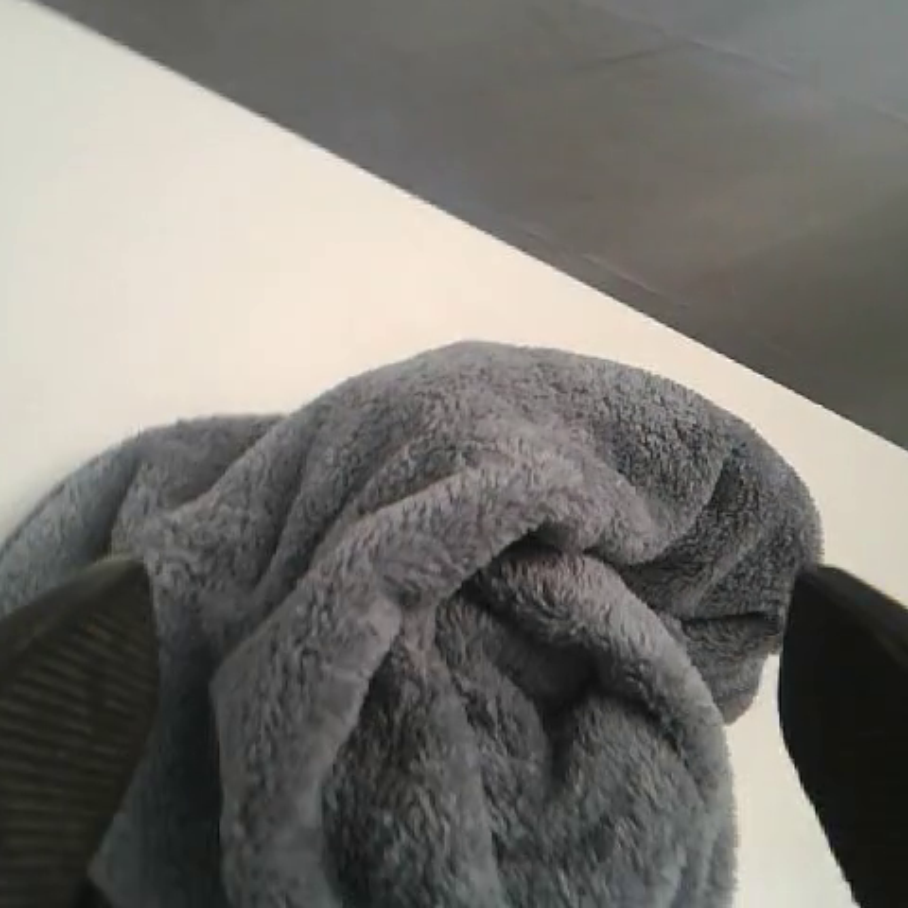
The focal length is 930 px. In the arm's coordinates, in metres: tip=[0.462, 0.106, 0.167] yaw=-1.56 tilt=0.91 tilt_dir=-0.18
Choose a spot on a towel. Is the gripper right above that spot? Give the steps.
Towel: pixel (509, 742)
Spot straight below the gripper: (359, 784)
Error right in the image ≈ 0.036 m
Error up in the image ≈ 0.012 m
Image right, in the arm's axes = (cos(yaw), sin(yaw)) = (cos(-1.56), sin(-1.56)) = (0.011, -1.000)
Image up, in the arm's axes = (-sin(yaw), cos(yaw)) = (1.000, 0.011)
Move = error right * image right + error up * image up = 0.036 * (0.011, -1.000) + 0.012 * (1.000, 0.011) = (0.012, -0.036) m
New position = tip + move = (0.462, 0.106) + (0.012, -0.036) = (0.474, 0.070) m
Length of the move = sqrt(0.012^2 + (-0.036)^2) = 0.038 m
Lined up (within 0.02 m)? 0.038 >= 0.02, so no
